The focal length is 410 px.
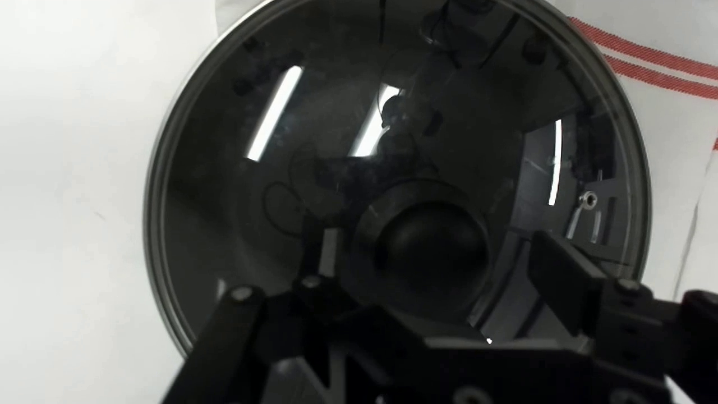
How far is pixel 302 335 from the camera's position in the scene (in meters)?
0.114

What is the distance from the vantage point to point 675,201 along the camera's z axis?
1.087 ft

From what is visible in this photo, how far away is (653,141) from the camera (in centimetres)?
32.2

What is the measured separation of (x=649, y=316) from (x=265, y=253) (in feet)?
0.792

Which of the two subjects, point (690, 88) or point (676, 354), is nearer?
point (676, 354)

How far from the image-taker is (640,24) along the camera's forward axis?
12.04 inches

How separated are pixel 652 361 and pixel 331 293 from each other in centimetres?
7.5

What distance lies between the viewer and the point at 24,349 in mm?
318

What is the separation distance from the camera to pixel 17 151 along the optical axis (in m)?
0.301

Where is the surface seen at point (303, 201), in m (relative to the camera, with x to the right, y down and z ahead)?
(-0.041, -0.001, 0.294)

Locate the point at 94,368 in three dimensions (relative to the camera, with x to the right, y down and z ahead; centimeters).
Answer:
(-20.8, 12.9, 32.3)

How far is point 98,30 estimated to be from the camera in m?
0.294

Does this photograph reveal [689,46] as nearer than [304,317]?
No

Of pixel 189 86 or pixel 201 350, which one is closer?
pixel 201 350

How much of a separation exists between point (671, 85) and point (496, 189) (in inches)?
6.34

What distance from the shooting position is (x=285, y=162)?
29.0 centimetres

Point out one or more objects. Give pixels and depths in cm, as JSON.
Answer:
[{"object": "lid", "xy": [454, 141], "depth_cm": 29.5}]

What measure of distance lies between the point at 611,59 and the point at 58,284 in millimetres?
451
